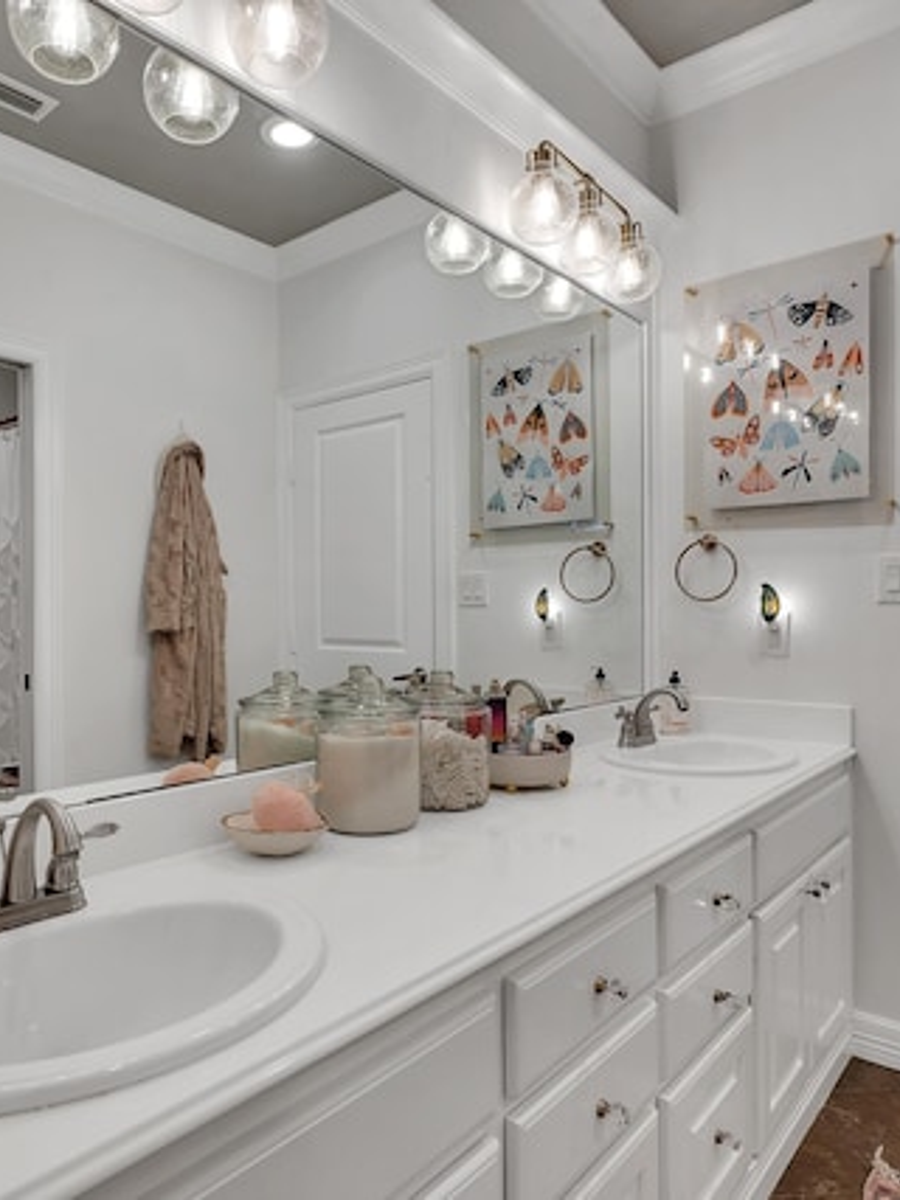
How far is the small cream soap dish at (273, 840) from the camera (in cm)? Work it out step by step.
Opposite edges: (222, 820), (320, 841)
Actual size: about 14.5 cm
Apparent size = sqrt((320 - 222)^2 + (841 - 820)^2) = 100 px
Focal length: about 900 px
Depth = focal length * actual size / apparent size = 900 * 14.5 / 100 = 130.5 cm
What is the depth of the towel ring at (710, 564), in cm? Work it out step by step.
Opposite edges: (706, 533), (706, 604)
Actual size: about 19.1 cm
Apparent size = 604 - 533 = 71 px
Depth = focal length * actual size / apparent size = 900 * 19.1 / 71 = 242.1 cm
